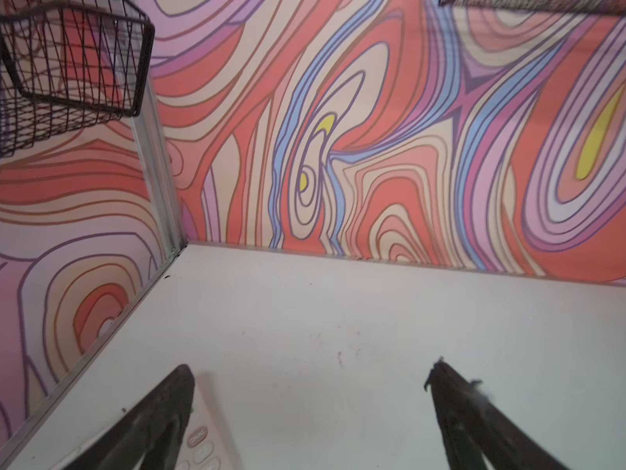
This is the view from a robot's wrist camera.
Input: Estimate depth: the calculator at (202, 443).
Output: 24.0 cm.
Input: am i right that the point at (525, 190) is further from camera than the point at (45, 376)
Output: Yes.
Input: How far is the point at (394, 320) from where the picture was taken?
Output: 40.7 cm.
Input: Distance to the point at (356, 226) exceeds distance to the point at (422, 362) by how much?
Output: 18.0 cm.
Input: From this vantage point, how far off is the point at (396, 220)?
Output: 52.1 cm.
